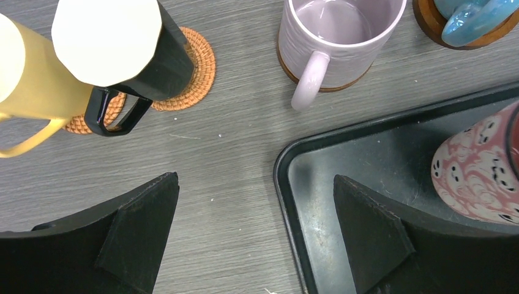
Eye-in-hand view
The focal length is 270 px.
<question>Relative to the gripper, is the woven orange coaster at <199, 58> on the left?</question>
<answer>Yes.</answer>
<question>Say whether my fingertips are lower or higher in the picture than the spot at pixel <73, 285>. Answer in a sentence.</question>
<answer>In the picture, the fingertips appear higher than the spot at pixel <73, 285>.</answer>
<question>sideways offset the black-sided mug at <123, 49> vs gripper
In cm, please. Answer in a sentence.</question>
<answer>Measured left/right from the fingertips, the black-sided mug at <123, 49> sits 9.5 centimeters to the left.</answer>
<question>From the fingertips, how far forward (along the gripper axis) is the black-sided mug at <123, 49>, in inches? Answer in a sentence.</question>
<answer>Depth-wise, along the approach, the black-sided mug at <123, 49> lies in front of the fingers by 3.6 inches.</answer>
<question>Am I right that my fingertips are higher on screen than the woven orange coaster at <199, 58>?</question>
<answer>No.</answer>
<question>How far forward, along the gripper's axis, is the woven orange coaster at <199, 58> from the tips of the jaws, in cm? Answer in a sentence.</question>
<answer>The axial distance from the jaws to the woven orange coaster at <199, 58> is 18.7 centimeters.</answer>
